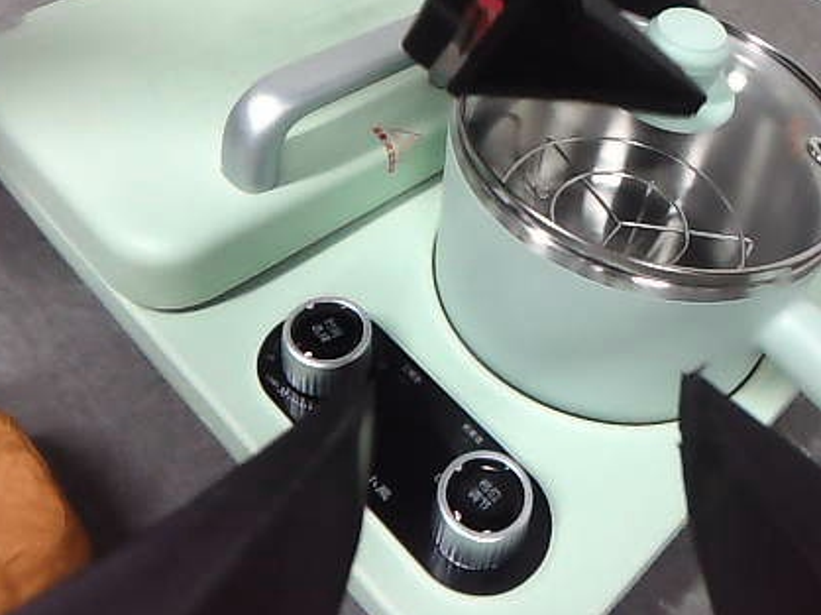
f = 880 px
approach-axis distance from the jaw tips to the pot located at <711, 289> (mm)	158
axial distance tip to the lid located at <741, 234> (mm)	242
L/R of the pot w.r.t. gripper	right
